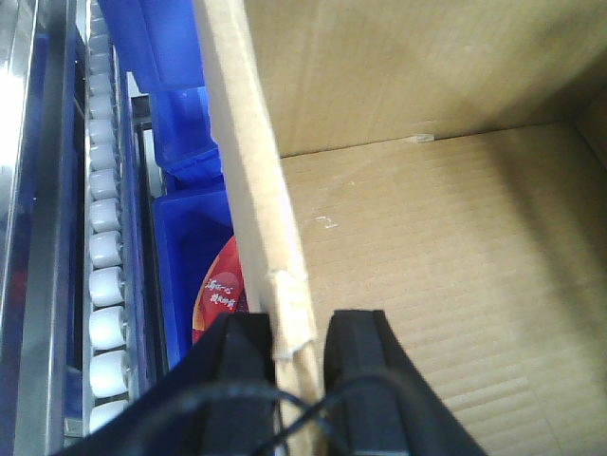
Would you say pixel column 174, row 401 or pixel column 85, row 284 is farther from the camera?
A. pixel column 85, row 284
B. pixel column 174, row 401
A

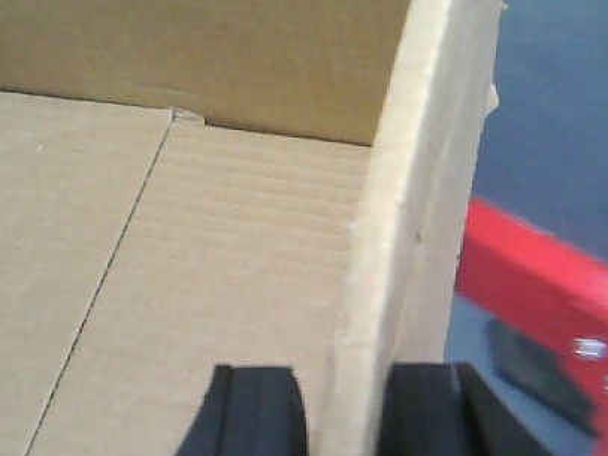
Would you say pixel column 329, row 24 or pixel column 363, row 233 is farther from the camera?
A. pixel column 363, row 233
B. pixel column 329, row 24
B

